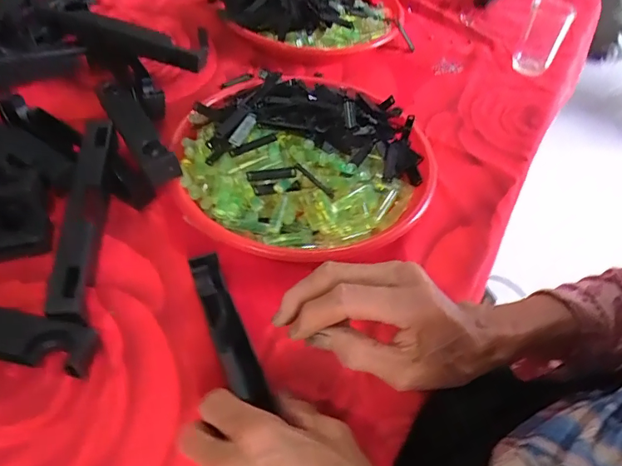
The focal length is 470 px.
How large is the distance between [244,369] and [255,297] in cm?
6.7

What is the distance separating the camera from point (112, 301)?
0.368m

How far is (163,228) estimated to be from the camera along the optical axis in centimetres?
41.1

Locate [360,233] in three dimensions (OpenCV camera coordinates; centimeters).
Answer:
(4.4, 0.0, 41.8)

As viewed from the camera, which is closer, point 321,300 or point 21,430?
point 321,300

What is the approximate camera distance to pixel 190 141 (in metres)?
0.435

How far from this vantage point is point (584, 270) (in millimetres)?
2181

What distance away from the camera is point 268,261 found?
38.1 cm

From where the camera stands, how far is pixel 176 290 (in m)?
0.383

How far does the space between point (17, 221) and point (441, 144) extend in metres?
0.425

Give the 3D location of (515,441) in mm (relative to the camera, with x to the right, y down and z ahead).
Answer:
(146, 148, 337)

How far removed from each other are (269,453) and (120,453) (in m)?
0.128

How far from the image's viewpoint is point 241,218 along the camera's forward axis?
41.0 cm

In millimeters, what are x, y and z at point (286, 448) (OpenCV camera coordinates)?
(-12, 106, 234)

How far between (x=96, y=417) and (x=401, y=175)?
0.330 meters

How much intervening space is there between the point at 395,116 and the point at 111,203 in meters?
0.301

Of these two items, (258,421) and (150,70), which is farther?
(150,70)

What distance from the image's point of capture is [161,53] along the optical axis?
53.0cm

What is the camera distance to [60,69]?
50.3 centimetres

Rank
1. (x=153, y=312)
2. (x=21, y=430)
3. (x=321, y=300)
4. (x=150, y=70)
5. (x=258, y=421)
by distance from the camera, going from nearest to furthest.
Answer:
(x=258, y=421), (x=321, y=300), (x=21, y=430), (x=153, y=312), (x=150, y=70)

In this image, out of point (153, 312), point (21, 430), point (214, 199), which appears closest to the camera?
point (21, 430)

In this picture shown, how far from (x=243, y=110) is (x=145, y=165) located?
114mm

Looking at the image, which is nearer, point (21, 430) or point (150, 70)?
point (21, 430)
